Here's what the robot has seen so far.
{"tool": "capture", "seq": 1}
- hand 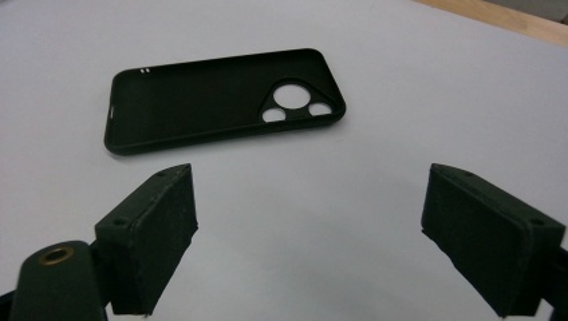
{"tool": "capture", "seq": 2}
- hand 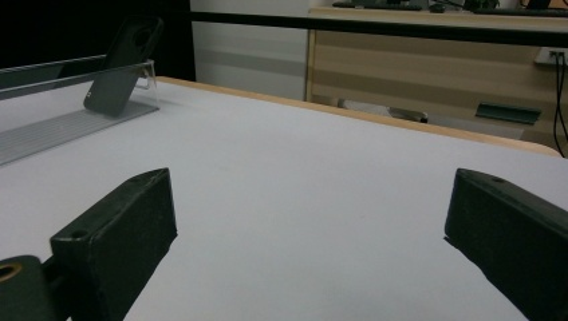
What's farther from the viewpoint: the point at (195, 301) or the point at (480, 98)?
The point at (480, 98) lies farther out.

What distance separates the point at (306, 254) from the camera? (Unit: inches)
Around 8.1 inches.

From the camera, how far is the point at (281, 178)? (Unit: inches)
It's roughly 11.6 inches from the lens.

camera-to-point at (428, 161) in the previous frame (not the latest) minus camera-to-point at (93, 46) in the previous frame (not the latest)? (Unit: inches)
Close to -1.9 inches.

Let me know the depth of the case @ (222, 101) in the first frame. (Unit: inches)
I'd say 8.8 inches.

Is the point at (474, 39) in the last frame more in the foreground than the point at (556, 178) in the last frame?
No.

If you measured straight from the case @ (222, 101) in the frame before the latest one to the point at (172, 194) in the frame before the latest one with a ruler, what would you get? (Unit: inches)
My estimate is 6.1 inches.

